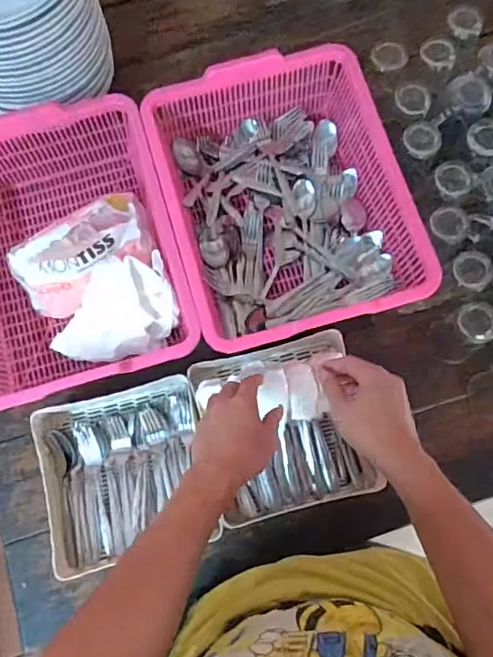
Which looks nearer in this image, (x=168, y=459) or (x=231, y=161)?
(x=168, y=459)

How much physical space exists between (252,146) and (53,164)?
30.1cm

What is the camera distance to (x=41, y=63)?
0.753 meters

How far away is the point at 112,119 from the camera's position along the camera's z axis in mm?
778

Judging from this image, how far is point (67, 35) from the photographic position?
2.426 feet

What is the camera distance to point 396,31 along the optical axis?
0.980 m

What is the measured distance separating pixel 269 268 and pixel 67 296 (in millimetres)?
290

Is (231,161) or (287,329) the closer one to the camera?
(287,329)

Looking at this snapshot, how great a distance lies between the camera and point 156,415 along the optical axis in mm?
698

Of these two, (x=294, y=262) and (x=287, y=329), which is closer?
(x=287, y=329)

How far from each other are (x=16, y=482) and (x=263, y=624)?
0.457 metres

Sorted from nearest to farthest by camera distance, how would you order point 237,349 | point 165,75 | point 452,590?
point 452,590 → point 237,349 → point 165,75

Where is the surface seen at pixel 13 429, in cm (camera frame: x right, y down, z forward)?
(-32.5, 14.0, 71.4)

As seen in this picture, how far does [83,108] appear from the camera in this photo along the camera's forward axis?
75.6 centimetres

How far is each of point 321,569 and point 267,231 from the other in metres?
0.474

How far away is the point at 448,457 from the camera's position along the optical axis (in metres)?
0.740

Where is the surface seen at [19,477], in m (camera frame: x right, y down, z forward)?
(-0.312, 0.205, 0.702)

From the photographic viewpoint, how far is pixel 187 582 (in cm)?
41.3

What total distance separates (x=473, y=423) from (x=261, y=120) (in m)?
0.543

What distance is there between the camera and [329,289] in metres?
0.757

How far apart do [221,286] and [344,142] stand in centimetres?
29.7

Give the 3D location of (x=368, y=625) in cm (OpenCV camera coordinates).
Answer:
(8.6, 20.9, 36.0)

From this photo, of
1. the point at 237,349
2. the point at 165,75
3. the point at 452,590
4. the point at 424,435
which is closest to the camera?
the point at 452,590
